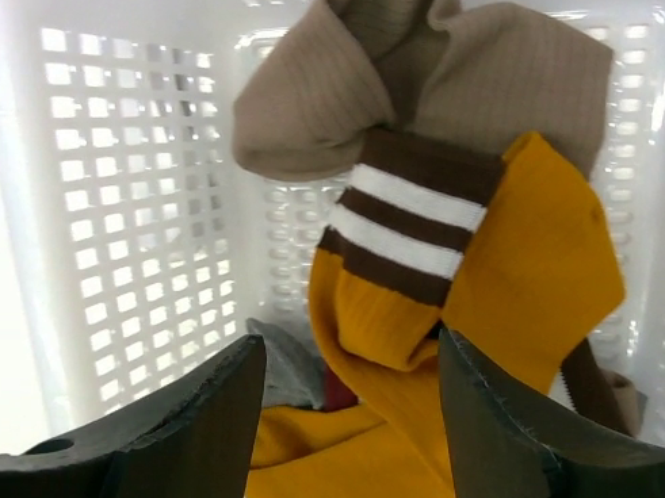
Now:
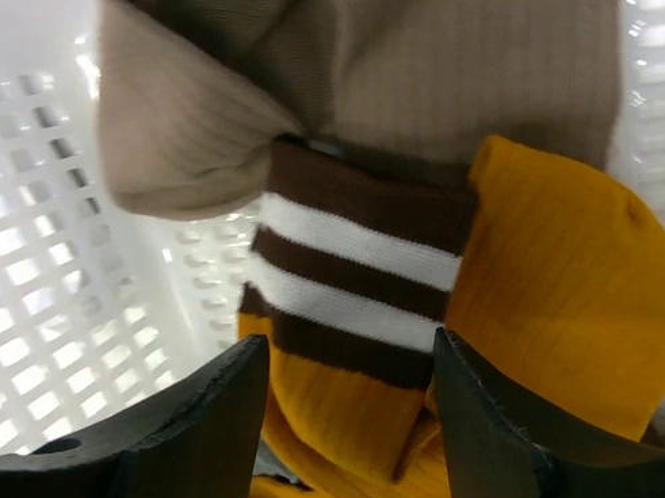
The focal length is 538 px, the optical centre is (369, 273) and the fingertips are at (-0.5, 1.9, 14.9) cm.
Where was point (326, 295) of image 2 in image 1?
[385, 234]
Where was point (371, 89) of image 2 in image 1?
[446, 103]
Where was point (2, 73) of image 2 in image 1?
[166, 42]
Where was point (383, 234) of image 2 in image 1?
[432, 190]
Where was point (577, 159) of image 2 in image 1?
[572, 163]
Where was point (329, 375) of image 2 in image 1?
[376, 292]
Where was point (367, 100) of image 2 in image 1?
[441, 110]
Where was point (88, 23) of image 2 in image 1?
[256, 28]
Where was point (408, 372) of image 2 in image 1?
[431, 293]
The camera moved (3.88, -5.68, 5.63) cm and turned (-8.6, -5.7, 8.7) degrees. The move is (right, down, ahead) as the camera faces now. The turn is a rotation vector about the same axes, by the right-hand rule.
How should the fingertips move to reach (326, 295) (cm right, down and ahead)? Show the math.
In image 1: (385, 234)
Lens distortion: small
Corrected for the turn = (385, 234) rotated by (8.6, 5.7, -8.7) degrees = (427, 145)
Shift in y = 145 - 295 = -150 px
Pixels from centre = 145 - 273 = -128 px
Depth = (focal length · move down - pixels from centre · move ahead) / shift = (538 · (-5.68) - (-128) · 5.63) / (-150) = (-3055.84 - (-720.64)) / (-150) = -2335.2 / (-150) = 15.6 cm
Right of the camera = (x - centre x) · depth / focal length = (326 - 369) · 15.6 / 538 = -1.2 cm
Down from the camera = (y - centre y) · depth / focal length = (295 - 273) · 15.6 / 538 = 0.6 cm
From the fingertips = (right, down, depth) - fingertips = (-1.2, 0.6, 15.6) - (-0.5, 1.9, 14.9) = (-0.7, -1.3, 0.7) cm
Between the fingers? maybe
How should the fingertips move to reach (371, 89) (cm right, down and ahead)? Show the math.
In image 1: (446, 103)
Lens distortion: small
Corrected for the turn = (446, 103) rotated by (8.6, 5.7, -8.7) degrees = (473, -10)
Shift in x = 473 - 371 = 102 px
Pixels from centre = 473 - 369 = 104 px
Depth = (focal length · move right - pixels from centre · move ahead) / shift = (538 · 3.88 - 104 · 5.63) / 102 = (2087.44 - 585.52) / 102 = 1501.92 / 102 = 14.7 cm
Right of the camera = (x - centre x) · depth / focal length = (371 - 369) · 14.7 / 538 = 0.1 cm
Down from the camera = (y - centre y) · depth / focal length = (89 - 273) · 14.7 / 538 = -5.0 cm
From the fingertips = (right, down, depth) - fingertips = (0.1, -5.0, 14.7) - (-0.5, 1.9, 14.9) = (0.6, -6.9, -0.2) cm
Between the fingers? no
